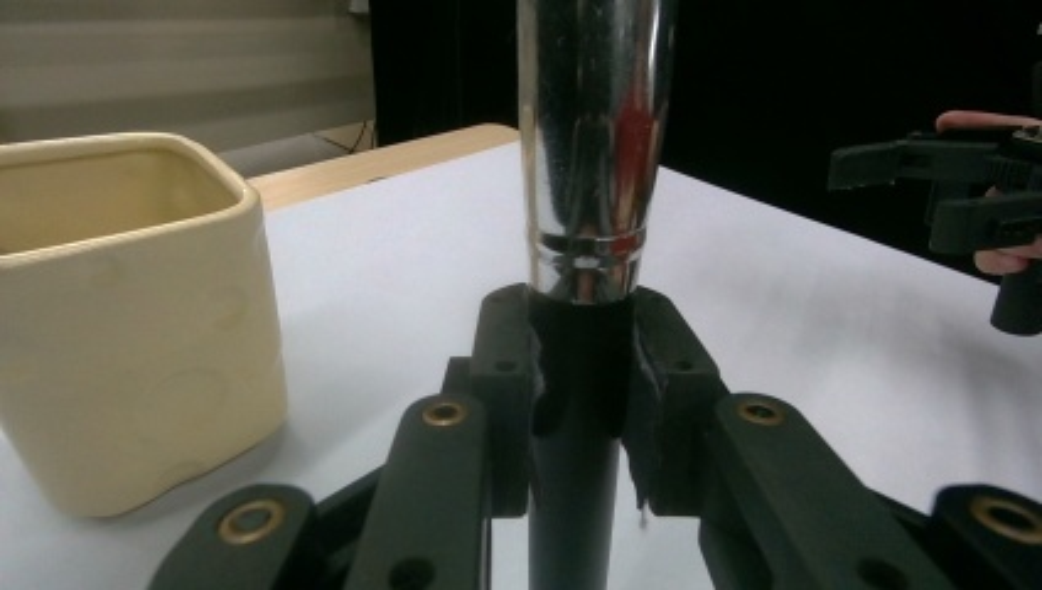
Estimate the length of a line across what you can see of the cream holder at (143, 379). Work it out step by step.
True size ≈ 13.2 cm
Edge pixels: (117, 136), (151, 496)
Apparent size = √((151 - 117)² + (496 - 136)²) = 362 px
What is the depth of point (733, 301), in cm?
37.8
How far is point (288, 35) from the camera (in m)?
1.477
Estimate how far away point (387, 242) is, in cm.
37.4
